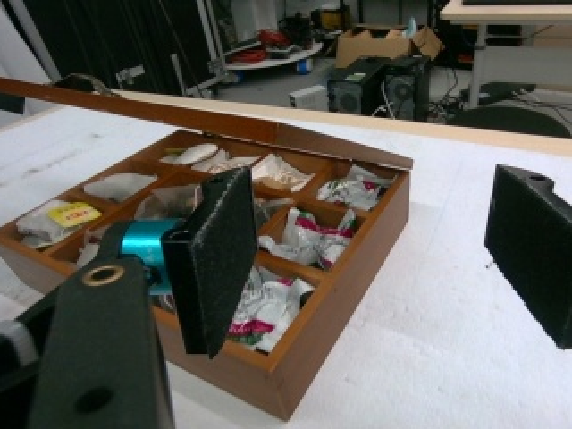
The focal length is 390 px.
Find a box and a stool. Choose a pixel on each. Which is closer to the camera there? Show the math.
Box: at (369, 40), depth ≈ 243.5 cm
Stool: at (503, 118), depth ≈ 102.9 cm
Depths: 102.9 < 243.5
Closer: stool
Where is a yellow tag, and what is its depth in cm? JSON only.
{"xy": [74, 213], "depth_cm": 29.7}
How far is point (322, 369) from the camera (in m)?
0.235
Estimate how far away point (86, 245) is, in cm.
27.4
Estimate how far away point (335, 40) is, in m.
3.096
